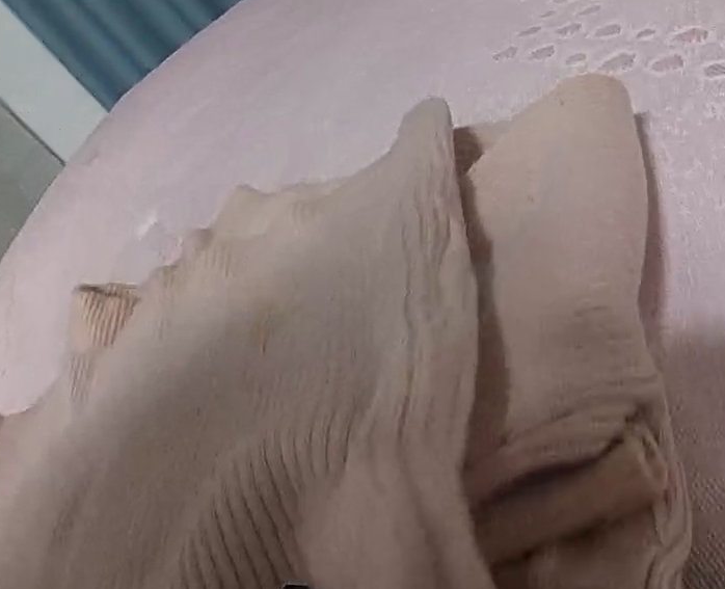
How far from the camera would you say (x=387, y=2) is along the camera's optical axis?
519 millimetres

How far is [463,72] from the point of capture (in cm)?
31.3

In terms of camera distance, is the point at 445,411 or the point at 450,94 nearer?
the point at 445,411

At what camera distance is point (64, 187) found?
104.9 cm

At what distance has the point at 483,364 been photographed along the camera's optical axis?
5.36 inches

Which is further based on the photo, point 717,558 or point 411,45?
point 411,45

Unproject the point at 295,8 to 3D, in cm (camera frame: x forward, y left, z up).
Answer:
(78.3, 9.8, 37.7)

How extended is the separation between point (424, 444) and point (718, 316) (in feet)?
0.244

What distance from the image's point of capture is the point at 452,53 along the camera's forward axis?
0.342 metres

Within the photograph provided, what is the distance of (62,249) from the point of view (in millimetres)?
654

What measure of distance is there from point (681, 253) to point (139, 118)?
3.146 ft

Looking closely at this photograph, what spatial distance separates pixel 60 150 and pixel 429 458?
267.4 cm

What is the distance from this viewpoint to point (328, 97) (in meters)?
0.407

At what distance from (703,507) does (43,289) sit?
0.629 meters

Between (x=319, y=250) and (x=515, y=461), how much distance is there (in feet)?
0.426

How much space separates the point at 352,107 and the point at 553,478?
29.3cm

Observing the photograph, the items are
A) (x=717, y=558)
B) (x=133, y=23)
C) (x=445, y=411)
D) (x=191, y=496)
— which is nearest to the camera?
(x=717, y=558)

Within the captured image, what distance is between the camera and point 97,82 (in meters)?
2.140

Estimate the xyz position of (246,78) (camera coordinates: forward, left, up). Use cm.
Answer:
(61.8, 12.0, 22.0)

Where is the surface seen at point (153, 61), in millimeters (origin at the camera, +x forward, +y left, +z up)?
(2104, 752, 848)

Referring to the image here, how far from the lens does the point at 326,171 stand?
31.9cm

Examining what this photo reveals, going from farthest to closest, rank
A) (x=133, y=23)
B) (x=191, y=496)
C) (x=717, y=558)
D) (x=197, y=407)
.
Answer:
1. (x=133, y=23)
2. (x=197, y=407)
3. (x=191, y=496)
4. (x=717, y=558)

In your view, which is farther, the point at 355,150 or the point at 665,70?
the point at 355,150
